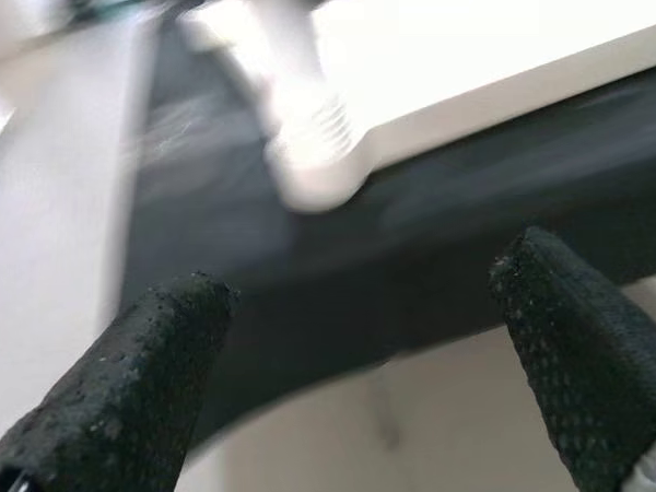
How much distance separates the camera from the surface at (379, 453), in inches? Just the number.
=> 32.8
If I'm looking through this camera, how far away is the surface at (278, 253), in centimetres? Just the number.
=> 24.4
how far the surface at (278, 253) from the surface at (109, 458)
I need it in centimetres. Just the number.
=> 18.8
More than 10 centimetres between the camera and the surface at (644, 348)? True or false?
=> False
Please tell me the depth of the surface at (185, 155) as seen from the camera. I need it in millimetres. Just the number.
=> 321
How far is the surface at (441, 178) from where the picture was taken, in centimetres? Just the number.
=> 26.2
